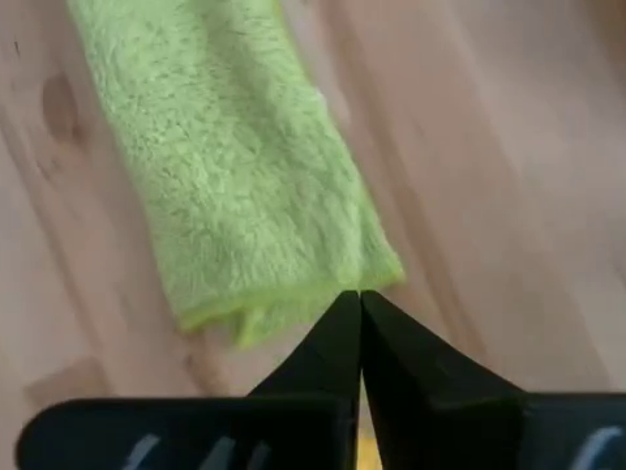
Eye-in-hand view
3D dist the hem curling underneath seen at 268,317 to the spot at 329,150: 2.6 inches
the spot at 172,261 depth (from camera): 6.5 inches
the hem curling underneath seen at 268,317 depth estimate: 6.3 inches
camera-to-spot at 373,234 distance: 6.1 inches
